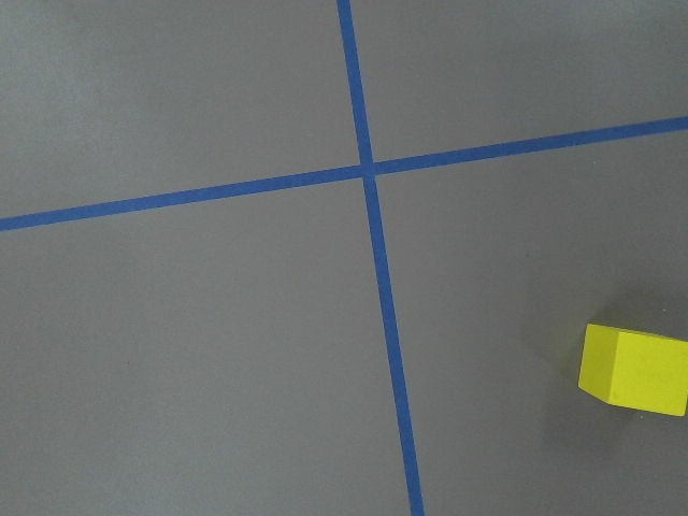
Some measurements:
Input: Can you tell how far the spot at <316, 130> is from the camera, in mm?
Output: 394 mm
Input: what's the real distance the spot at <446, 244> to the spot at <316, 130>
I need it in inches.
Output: 5.3 in
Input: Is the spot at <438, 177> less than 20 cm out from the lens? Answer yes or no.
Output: no
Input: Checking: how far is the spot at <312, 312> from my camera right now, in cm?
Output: 39.1 cm
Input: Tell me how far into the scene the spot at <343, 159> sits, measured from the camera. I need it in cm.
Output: 39.2 cm
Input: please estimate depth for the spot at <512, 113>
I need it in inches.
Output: 15.2 in
